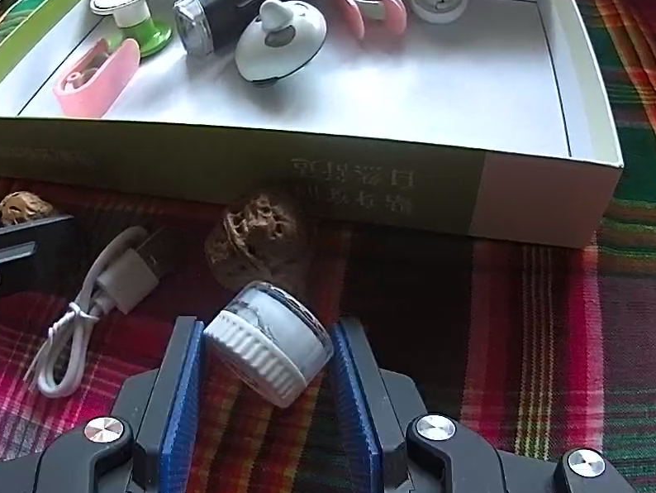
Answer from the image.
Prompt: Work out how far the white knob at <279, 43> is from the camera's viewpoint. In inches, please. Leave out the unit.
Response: 7.3

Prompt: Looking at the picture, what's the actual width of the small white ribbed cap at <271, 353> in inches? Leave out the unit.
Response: 1.0

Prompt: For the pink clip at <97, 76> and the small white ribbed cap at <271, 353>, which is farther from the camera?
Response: pink clip

